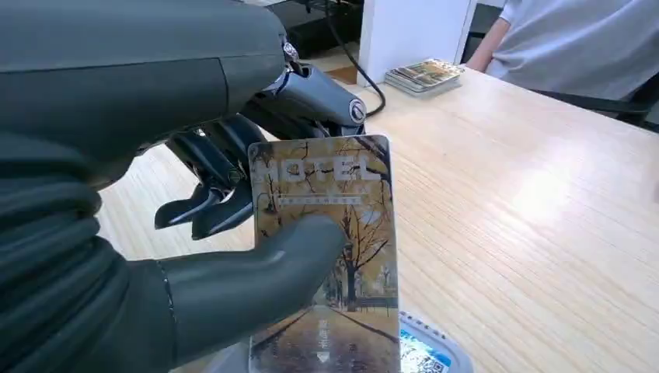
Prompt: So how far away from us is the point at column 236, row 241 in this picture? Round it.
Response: 8 in.

